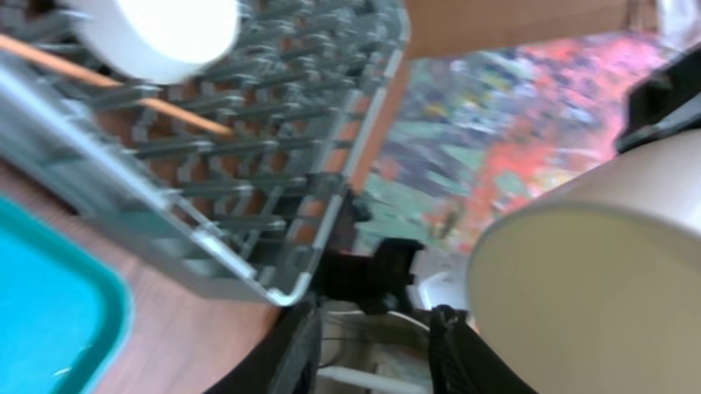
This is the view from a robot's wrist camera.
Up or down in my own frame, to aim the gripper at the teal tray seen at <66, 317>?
down
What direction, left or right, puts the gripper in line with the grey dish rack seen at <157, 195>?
left
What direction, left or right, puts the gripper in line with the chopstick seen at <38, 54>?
left
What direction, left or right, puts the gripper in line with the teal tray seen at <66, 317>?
left
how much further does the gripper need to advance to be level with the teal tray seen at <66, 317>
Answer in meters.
about 0.135 m
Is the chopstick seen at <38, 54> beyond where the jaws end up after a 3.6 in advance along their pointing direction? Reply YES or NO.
YES
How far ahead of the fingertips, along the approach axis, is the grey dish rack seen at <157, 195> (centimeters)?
about 14.2 cm
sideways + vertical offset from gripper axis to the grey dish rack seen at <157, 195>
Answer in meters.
left by 0.139 m, down by 0.040 m
